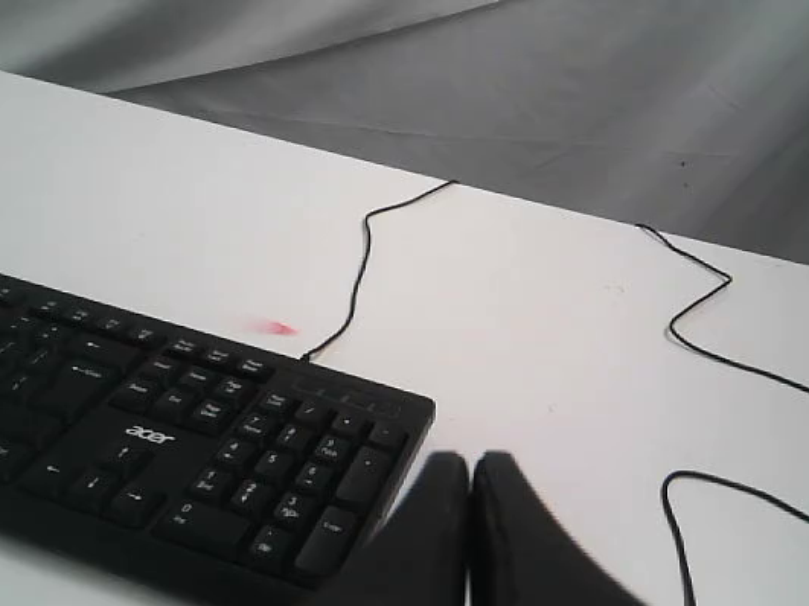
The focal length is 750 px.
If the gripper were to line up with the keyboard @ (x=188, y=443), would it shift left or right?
left

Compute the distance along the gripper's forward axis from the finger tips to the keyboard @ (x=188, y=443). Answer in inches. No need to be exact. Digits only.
8

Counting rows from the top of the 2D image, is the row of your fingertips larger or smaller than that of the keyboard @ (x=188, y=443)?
larger

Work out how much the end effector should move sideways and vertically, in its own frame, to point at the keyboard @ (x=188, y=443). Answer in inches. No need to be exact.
left 5, down 4

